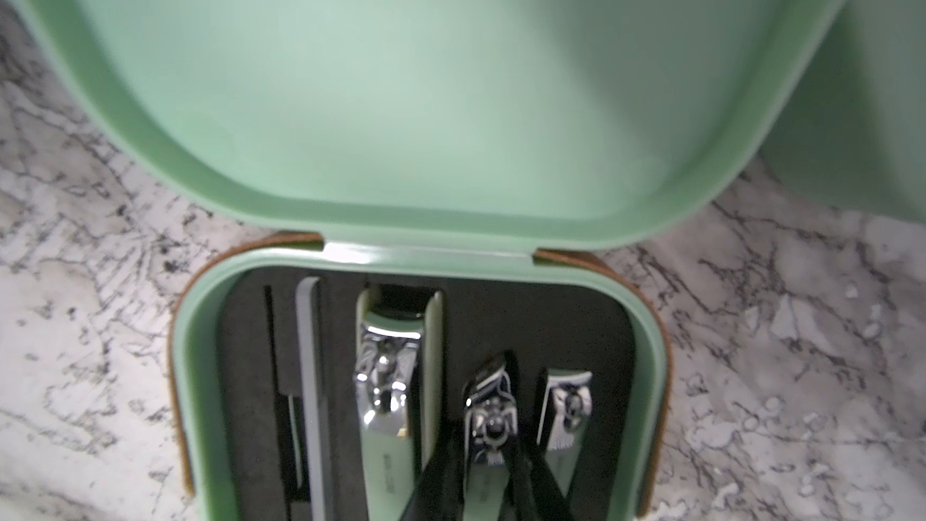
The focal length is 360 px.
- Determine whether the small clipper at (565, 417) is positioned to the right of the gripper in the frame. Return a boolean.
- True
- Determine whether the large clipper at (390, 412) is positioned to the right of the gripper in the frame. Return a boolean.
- False
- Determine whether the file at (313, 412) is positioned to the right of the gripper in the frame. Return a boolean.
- False
